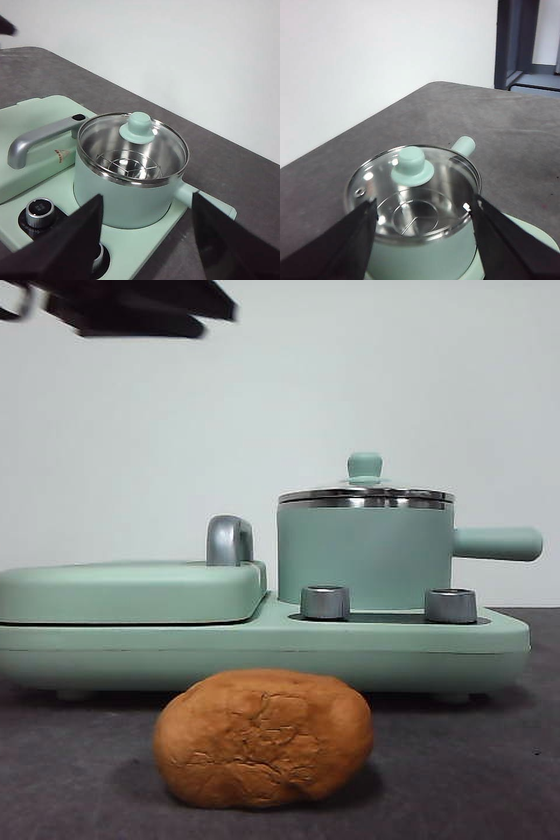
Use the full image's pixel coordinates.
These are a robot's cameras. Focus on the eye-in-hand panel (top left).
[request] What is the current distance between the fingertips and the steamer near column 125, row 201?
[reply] Approximately 21.3 cm
